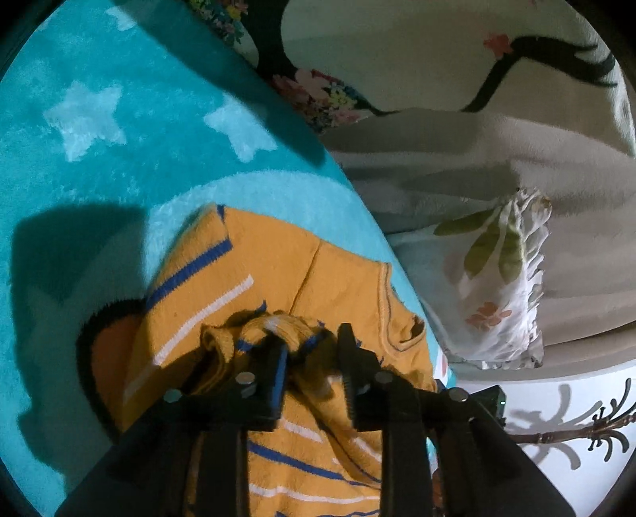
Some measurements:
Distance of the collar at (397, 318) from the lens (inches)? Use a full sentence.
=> The range from the camera to the collar at (397, 318) is 9.9 inches.
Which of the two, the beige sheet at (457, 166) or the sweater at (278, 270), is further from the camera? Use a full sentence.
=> From the camera's viewpoint, the farther of the beige sheet at (457, 166) and the sweater at (278, 270) is the beige sheet.
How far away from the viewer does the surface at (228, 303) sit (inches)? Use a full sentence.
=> The depth of the surface at (228, 303) is 4.2 inches.
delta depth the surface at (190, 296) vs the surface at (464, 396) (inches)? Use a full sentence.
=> Subtracting the depth of the surface at (464, 396) from that of the surface at (190, 296) gives 1.2 inches.
